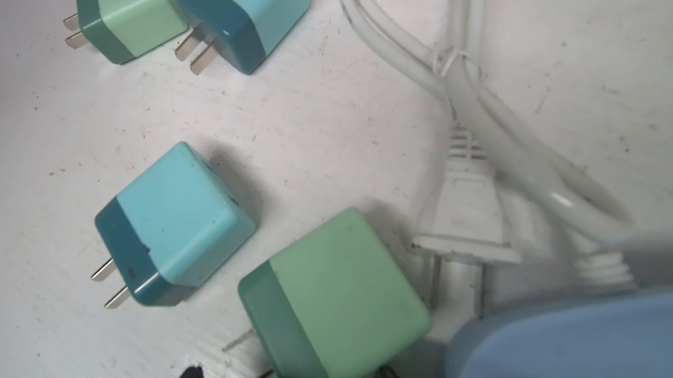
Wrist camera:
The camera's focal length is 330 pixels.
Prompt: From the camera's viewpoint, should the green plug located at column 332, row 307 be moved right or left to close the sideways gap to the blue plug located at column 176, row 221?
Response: left

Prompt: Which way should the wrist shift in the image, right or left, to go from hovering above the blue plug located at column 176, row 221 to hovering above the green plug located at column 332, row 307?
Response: right

